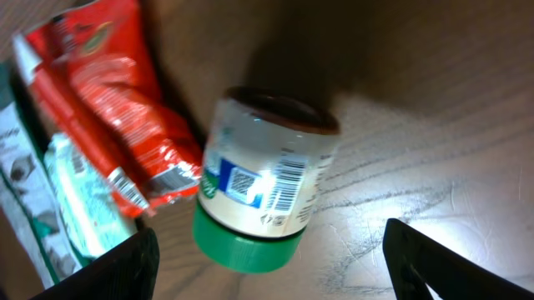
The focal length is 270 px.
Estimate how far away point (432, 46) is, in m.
0.139
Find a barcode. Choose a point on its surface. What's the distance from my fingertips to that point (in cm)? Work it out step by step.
Where the fingertips would meet: pixel (264, 248), depth: about 9.5 cm
Barcode: pixel (289, 167), depth: about 11.7 cm
Ahead = object depth - fingertip depth = 11.7 - 9.5 = 2.2 cm
Right of the fingertips: about 1.1 cm
Down from the fingertips: about -2.7 cm
Straight-line distance = sqrt(ahead^2 + right^2 + down^2) = sqrt(2.2^2 + 1.1^2 + (-2.7)^2) = 3.7 cm
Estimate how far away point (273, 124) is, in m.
0.112
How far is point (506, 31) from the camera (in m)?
0.127
